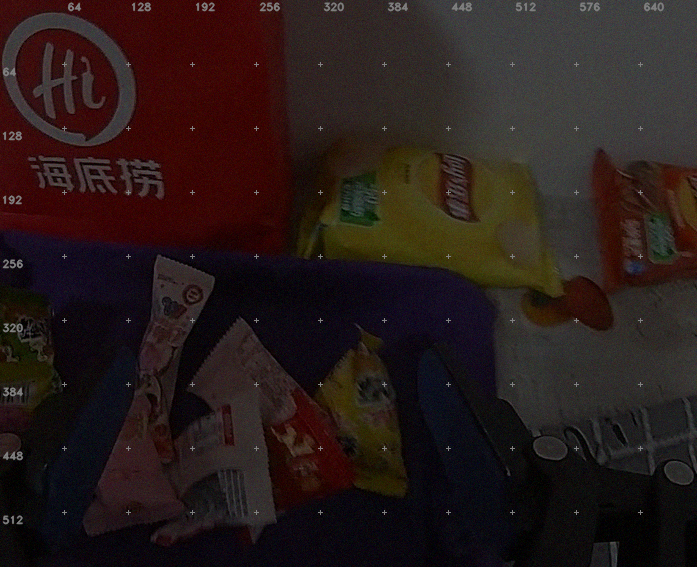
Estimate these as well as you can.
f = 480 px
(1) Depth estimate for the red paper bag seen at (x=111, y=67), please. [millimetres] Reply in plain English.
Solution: 199 mm.
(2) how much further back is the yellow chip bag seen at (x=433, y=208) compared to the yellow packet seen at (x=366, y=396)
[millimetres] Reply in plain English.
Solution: I'd say 101 mm.
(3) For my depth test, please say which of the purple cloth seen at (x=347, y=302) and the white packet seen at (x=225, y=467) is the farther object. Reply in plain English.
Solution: Looks like the purple cloth.
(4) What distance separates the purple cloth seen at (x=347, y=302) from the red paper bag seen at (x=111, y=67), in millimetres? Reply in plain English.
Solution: Best guess: 193 mm.
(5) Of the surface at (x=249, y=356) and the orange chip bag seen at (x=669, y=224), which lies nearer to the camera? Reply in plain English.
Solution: The surface at (x=249, y=356), I think.
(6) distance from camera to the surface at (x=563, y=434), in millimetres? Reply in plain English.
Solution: Roughly 260 mm.
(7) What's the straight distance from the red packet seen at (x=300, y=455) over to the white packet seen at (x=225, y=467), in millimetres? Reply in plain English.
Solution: 34 mm or so.
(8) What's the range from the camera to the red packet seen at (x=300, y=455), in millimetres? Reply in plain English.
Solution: Close to 211 mm.
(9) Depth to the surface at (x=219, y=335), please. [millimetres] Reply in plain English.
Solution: Looks like 292 mm.
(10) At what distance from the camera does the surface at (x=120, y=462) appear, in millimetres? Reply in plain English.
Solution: The surface at (x=120, y=462) sits about 210 mm away.
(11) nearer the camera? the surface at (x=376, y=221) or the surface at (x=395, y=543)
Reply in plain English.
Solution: Closer: the surface at (x=395, y=543)
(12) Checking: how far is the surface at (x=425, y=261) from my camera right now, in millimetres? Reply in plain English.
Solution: Looks like 313 mm.
